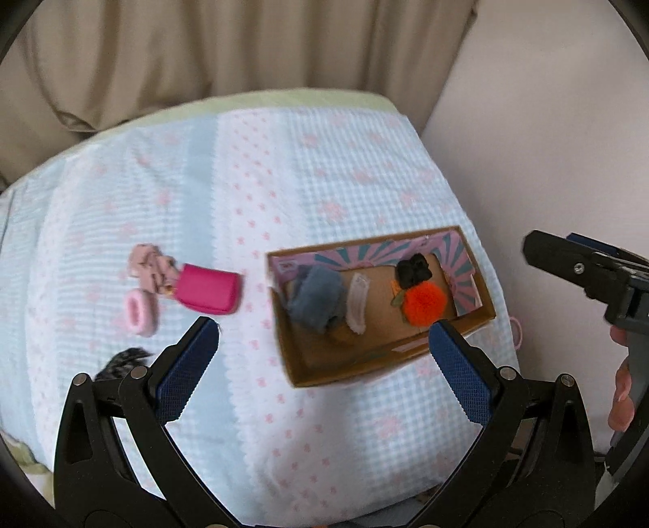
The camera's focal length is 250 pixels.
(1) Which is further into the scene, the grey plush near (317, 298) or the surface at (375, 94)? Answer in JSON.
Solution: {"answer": "surface at (375, 94)"}
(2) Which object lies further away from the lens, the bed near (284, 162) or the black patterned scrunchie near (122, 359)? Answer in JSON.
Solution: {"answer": "bed"}
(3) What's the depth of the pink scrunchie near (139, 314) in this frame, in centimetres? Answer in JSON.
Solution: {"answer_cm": 30}
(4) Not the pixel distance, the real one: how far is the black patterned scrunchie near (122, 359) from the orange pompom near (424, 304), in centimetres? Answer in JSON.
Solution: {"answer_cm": 48}
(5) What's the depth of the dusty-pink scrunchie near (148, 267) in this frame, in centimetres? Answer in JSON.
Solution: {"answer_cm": 34}
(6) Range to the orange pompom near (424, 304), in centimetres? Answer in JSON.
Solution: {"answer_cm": 34}
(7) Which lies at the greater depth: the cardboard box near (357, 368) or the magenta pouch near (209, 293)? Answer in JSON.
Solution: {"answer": "magenta pouch"}
